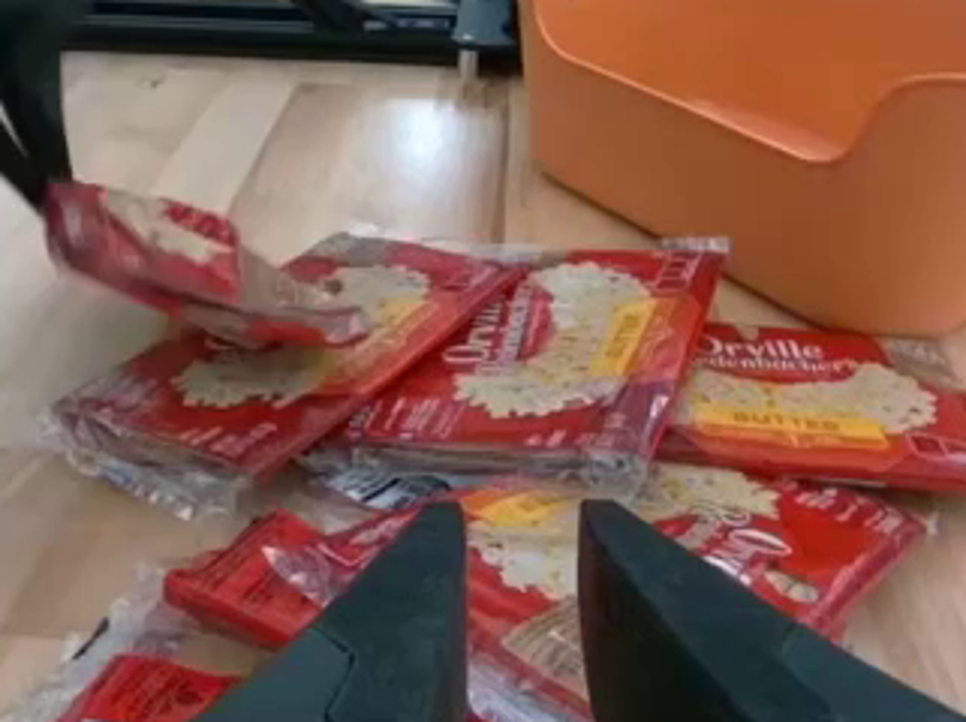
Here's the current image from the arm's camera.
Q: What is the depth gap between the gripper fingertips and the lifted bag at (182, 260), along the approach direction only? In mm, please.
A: 207 millimetres along the approach axis.
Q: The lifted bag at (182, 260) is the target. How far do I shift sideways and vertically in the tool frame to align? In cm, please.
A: It's 9.3 centimetres to the left and 2.1 centimetres down in the gripper's frame.
